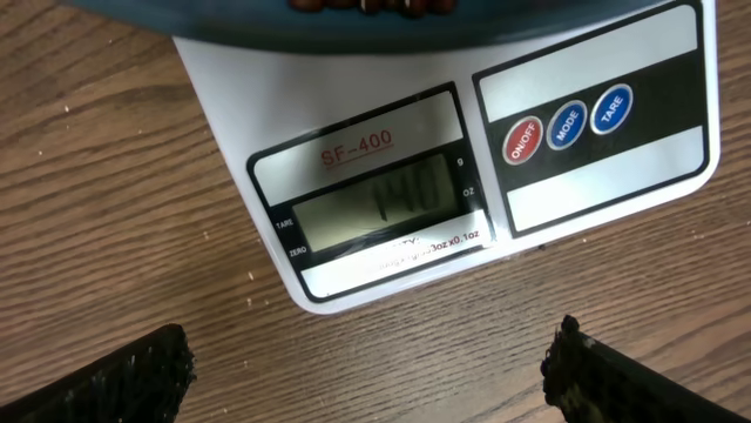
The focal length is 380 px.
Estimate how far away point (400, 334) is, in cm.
15.3
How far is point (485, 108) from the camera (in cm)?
11.5
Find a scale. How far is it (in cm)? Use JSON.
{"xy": [387, 201], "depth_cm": 12.4}
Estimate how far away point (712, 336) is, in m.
0.155
